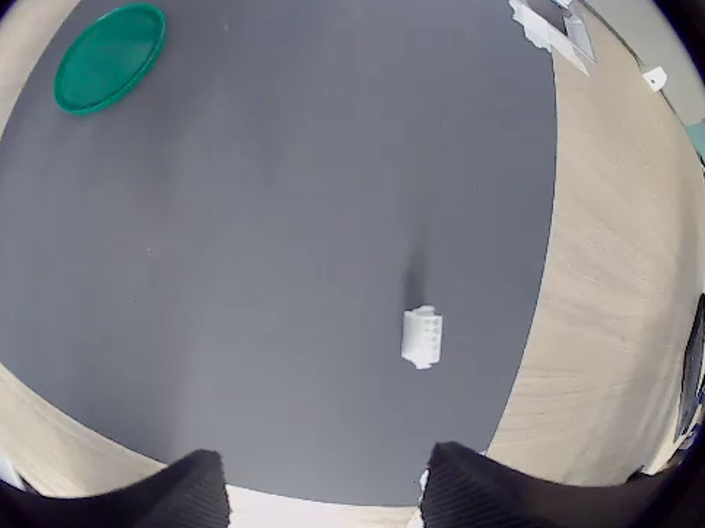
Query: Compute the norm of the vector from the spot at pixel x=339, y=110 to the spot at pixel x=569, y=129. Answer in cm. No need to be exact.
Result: Approx. 18 cm
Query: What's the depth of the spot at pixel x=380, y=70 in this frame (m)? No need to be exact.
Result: Approx. 0.21 m
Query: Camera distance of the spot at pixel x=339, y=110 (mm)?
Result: Approx. 205 mm
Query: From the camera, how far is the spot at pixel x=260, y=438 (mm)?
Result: Approx. 190 mm
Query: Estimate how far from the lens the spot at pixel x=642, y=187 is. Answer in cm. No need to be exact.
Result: Approx. 28 cm
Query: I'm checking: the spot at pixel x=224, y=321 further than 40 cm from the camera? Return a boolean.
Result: False
